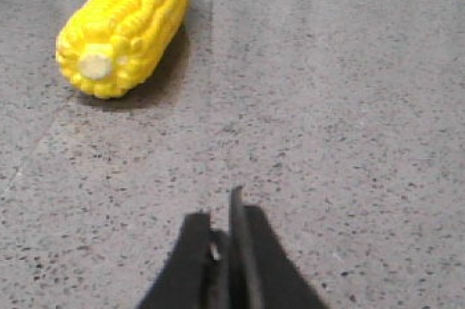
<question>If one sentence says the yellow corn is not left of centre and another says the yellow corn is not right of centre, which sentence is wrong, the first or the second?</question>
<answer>The first</answer>
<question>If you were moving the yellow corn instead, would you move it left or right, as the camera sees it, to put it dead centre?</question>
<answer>Right</answer>
